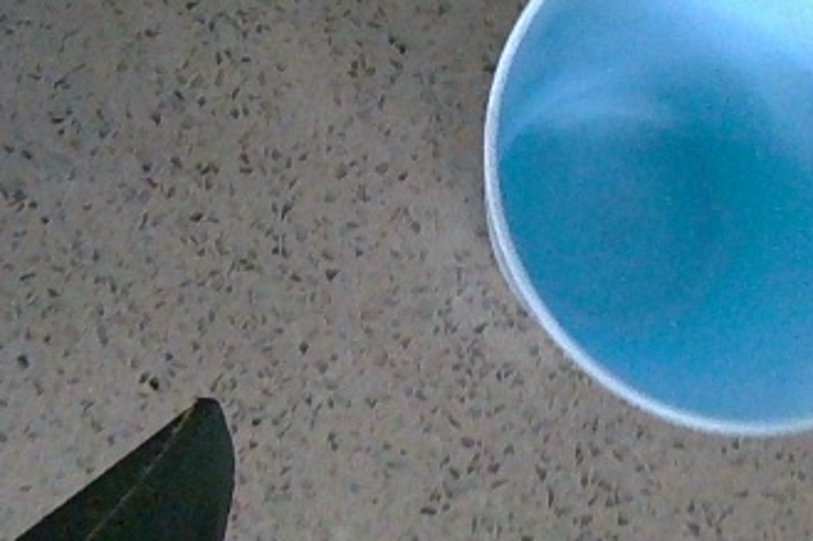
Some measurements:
Q1. Which half, top or bottom, does the blue cup @ (685, 255) occupy after the frame is given a three-quarter turn clockwise?
A1. Top

Q2. To slide the blue cup @ (685, 255) away from the centre of the photo, which side of it should I push, right or left?
A2. Left

